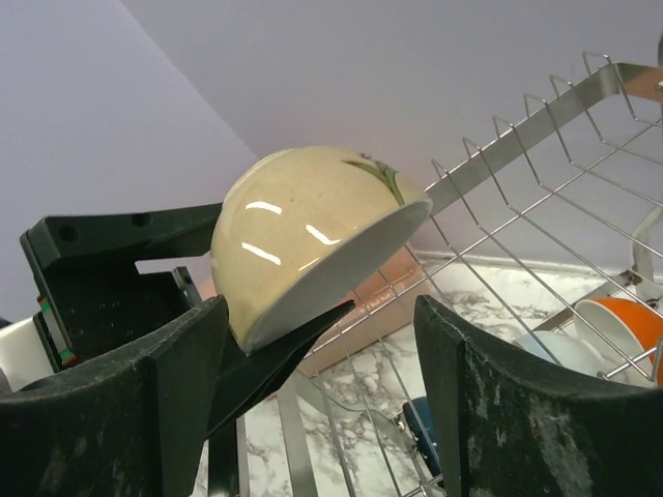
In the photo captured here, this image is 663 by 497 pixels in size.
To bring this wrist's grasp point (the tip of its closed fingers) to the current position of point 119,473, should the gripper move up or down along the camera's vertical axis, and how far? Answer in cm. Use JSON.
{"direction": "down", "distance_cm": 2.3}

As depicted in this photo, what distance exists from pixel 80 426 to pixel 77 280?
5.63 inches

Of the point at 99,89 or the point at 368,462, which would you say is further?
the point at 99,89

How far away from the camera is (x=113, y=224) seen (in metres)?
0.192

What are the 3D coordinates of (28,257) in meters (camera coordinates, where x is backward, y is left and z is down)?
(-0.177, 0.136, 0.003)

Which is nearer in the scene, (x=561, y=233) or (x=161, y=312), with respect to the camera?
(x=161, y=312)

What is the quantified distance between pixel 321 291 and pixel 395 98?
46.6 cm

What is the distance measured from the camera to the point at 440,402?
11.0cm

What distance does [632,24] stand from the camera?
372 millimetres

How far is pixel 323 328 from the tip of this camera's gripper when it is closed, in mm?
67

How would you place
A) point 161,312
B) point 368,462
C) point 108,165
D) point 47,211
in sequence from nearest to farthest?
point 161,312, point 368,462, point 47,211, point 108,165

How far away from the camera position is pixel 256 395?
0.215m

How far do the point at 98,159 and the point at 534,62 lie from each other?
0.696 meters

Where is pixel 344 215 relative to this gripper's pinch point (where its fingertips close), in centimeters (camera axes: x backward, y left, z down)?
(-0.4, -0.9, -3.3)

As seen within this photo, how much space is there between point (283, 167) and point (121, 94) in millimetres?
714

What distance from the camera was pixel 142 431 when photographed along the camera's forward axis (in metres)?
0.085

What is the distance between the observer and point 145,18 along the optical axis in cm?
72.9

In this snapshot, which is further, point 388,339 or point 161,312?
point 388,339

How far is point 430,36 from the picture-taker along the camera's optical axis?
19.25 inches

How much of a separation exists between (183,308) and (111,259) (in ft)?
0.198

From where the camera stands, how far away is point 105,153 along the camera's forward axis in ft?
2.362

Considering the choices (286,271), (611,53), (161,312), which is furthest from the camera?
(611,53)

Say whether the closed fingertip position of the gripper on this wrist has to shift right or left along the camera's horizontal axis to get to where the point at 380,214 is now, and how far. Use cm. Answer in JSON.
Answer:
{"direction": "right", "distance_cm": 2.3}

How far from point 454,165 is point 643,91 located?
12.77 inches

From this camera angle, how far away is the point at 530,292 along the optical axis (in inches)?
25.76

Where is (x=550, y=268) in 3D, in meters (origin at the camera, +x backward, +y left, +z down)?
(-0.666, -0.356, 0.028)

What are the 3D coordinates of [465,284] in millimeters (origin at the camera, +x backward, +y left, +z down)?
(-739, -238, 60)
